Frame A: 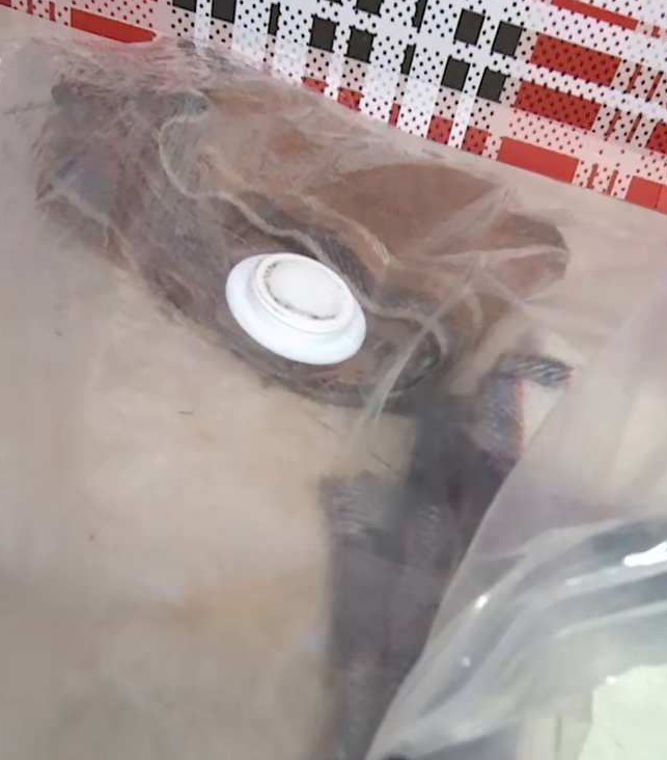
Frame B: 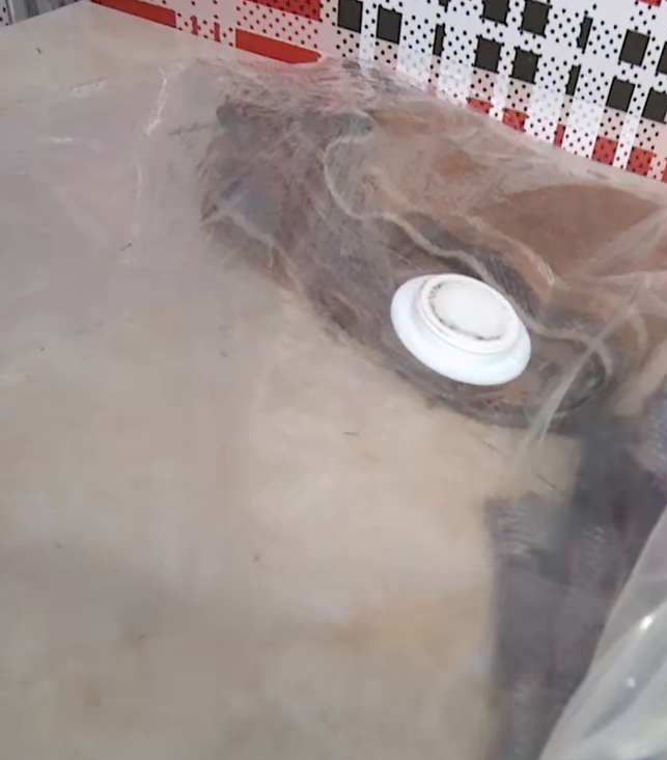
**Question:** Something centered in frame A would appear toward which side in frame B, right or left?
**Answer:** right

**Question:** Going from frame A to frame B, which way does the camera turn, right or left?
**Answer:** left

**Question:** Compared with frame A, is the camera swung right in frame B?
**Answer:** no

